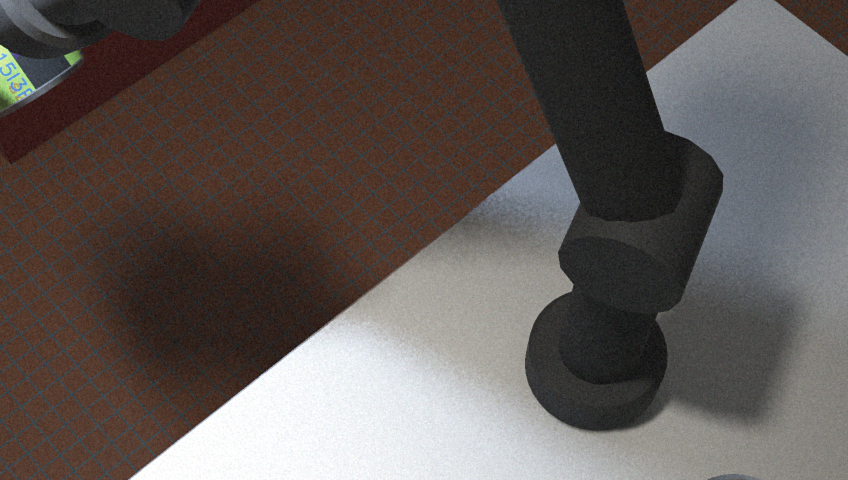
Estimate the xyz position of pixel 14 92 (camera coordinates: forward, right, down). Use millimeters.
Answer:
(841, -257, -93)

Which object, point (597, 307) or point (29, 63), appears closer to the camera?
point (597, 307)

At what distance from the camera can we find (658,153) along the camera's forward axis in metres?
0.675

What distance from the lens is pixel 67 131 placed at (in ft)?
6.115

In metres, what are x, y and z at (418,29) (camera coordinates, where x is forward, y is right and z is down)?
(1.972, -0.008, -0.310)

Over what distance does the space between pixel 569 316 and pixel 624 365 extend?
2.00 inches

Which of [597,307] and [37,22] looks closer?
[37,22]

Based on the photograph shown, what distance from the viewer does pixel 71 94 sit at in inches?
71.66

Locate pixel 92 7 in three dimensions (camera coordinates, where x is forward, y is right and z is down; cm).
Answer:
(62.0, -15.4, -10.8)

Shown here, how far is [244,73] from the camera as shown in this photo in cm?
192.3

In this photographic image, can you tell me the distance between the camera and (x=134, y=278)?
5.751 feet

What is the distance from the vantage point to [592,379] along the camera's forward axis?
2.823 feet

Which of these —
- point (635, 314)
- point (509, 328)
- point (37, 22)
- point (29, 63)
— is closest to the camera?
point (37, 22)

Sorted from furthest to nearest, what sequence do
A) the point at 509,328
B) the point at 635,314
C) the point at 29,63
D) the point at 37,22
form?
the point at 509,328 → the point at 29,63 → the point at 635,314 → the point at 37,22

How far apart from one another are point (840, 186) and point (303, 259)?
36.10 inches

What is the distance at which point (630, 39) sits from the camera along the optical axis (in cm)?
62.5

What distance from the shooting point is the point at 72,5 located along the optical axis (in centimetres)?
67.9

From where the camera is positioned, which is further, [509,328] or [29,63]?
[509,328]

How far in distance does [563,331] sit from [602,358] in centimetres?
3.5

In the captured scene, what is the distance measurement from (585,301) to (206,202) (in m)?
1.099

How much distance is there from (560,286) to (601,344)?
0.128 meters

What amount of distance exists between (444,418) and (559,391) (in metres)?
0.081

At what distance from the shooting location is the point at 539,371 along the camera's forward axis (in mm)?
870
